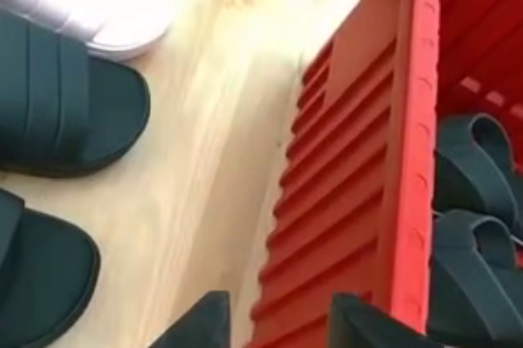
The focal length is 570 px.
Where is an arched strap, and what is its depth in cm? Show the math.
Location: (467, 264)
Edge pixels: (468, 211), (484, 326)
Apparent span = √((484 − 468)² + (326 − 211)²) = 116 px
Physical span ≈ 9.4 cm
Distance from the camera = focal length × physical span ÷ apparent span = 570 × 9.4 ÷ 116 = 46.2 cm
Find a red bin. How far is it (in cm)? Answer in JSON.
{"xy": [497, 28], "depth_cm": 50.6}
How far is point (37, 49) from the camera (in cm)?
36.2
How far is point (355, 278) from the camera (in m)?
0.299
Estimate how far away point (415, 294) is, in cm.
23.1
